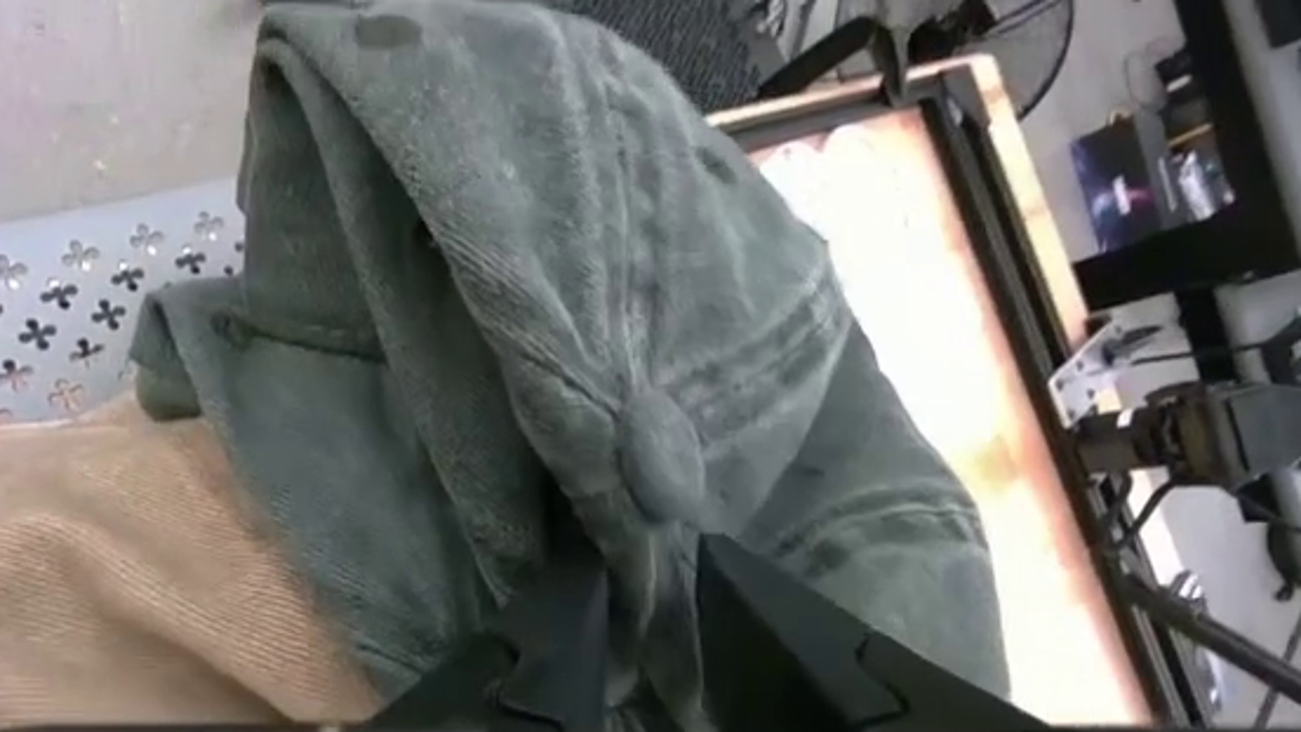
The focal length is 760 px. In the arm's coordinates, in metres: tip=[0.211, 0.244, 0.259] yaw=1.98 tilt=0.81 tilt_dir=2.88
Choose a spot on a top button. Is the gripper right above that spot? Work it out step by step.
Top button: pixel (657, 455)
Spot straight below the gripper: (647, 559)
Error right in the picture ≈ -0.005 m
Error up in the picture ≈ 0.013 m
Picture right, in the arm's axes = (cos(yaw), sin(yaw)) = (cos(1.98), sin(1.98)) = (-0.398, 0.917)
Picture up, in the arm's axes = (-sin(yaw), cos(yaw)) = (-0.917, -0.398)
Move = error right * picture right + error up * picture up = -0.005 * (-0.398, 0.917) + 0.013 * (-0.917, -0.398) = (-0.010, -0.010) m
New position = tip + move = (0.211, 0.244) + (-0.010, -0.010) = (0.201, 0.234) m
Length of the move = sqrt((-0.010)^2 + (-0.010)^2) = 0.014 m
Lined up (within 0.02 m)? 0.014 < 0.02, so yes
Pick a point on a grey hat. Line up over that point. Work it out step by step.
Grey hat: pixel (596, 302)
Spot straight below the gripper: (647, 559)
Error right in the picture ≈ -0.014 m
Error up in the picture ≈ 0.034 m
Picture right, in the arm's axes = (cos(yaw), sin(yaw)) = (cos(1.98), sin(1.98)) = (-0.398, 0.917)
Picture up, in the arm's axes = (-sin(yaw), cos(yaw)) = (-0.917, -0.398)
Move = error right * picture right + error up * picture up = -0.014 * (-0.398, 0.917) + 0.034 * (-0.917, -0.398) = (-0.026, -0.026) m
New position = tip + move = (0.211, 0.244) + (-0.026, -0.026) = (0.185, 0.218) m
Length of the move = sqrt((-0.026)^2 + (-0.026)^2) = 0.037 m
Lined up before the move (within 0.02 m)? 0.037 >= 0.02, so no
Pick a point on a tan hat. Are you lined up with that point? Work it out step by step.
Tan hat: pixel (31, 582)
Spot straight below the gripper: (647, 559)
Error right in the picture ≈ -0.076 m
Error up in the picture ≈ -0.003 m
Picture right, in the arm's axes = (cos(yaw), sin(yaw)) = (cos(1.98), sin(1.98)) = (-0.398, 0.917)
Picture up, in the arm's axes = (-sin(yaw), cos(yaw)) = (-0.917, -0.398)
Move = error right * picture right + error up * picture up = -0.076 * (-0.398, 0.917) + (-0.003) * (-0.917, -0.398) = (0.033, -0.068) m
New position = tip + move = (0.211, 0.244) + (0.033, -0.068) = (0.244, 0.176) m
Length of the move = sqrt(0.033^2 + (-0.068)^2) = 0.076 m
Lined up (within 0.02 m)? 0.076 >= 0.02, so no
